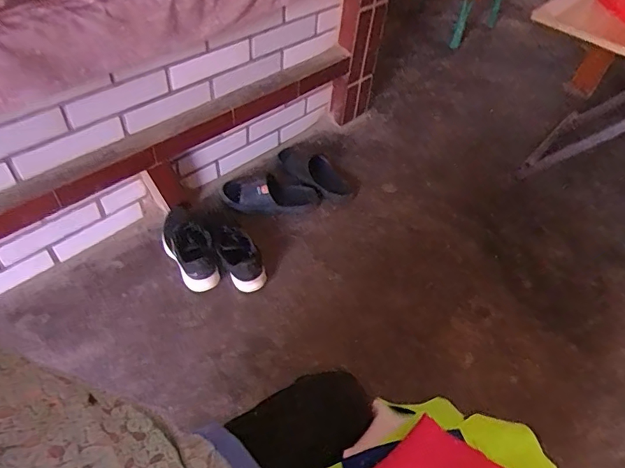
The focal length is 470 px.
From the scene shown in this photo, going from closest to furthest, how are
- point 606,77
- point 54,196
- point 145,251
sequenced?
point 54,196
point 145,251
point 606,77

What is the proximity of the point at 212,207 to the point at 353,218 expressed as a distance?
1.312ft

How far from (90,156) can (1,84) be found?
267 millimetres

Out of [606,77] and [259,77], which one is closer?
[259,77]

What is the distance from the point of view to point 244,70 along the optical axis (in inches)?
49.05

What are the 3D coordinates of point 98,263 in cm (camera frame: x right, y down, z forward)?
(-53.4, 7.4, 116.9)

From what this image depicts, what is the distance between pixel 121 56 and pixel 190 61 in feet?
0.583

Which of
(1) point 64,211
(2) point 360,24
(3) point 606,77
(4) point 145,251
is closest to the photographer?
(1) point 64,211

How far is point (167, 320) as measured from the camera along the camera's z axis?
3.616ft

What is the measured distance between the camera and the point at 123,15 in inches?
33.42

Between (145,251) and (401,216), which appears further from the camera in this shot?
(401,216)

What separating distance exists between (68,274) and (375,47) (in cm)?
108.7

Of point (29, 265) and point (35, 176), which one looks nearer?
point (35, 176)

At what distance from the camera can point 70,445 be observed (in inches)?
8.92

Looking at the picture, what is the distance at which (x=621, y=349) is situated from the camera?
1.154 m

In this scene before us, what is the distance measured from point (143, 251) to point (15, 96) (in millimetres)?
503

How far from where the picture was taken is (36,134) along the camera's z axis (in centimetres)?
94.3

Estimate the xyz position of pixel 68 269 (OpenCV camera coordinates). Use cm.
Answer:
(-59.9, 8.7, 115.0)

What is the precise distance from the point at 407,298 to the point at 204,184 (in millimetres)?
663

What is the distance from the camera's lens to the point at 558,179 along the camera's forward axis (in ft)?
4.867

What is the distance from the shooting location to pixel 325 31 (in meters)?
1.363

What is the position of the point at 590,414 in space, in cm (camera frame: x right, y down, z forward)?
(62.1, 40.4, 104.8)

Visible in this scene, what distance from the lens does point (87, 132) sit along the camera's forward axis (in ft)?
3.306
